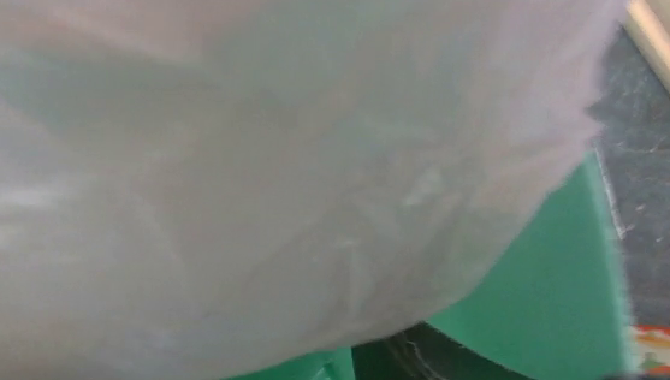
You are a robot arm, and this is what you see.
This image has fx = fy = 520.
(1) I'd like the distance from the camera to point (x=467, y=368). (in centimetres) No need to be exact. Write numbers in words.
Solution: Eight centimetres
(2) Is the camera more than 80 centimetres away from point (x=623, y=281)?
Solution: No
(3) Depth to point (x=612, y=111), please. (in centimetres) No need to be exact. Write numbers in words.
Solution: Thirty-seven centimetres
(4) Give the 3D distance separating point (x=623, y=281) and point (x=662, y=144). (in centimetres) No need to be exact. Write numbers in words.
Solution: Ten centimetres
(5) Point (x=602, y=153) is how far from point (x=657, y=81)? (in centimetres) No need to be exact. Write numbers in words.
Solution: Six centimetres
(6) How far does point (x=657, y=81) lie from the point of view of this shot? (in centimetres) No need to be exact. Write numbers in words.
Solution: Thirty-seven centimetres
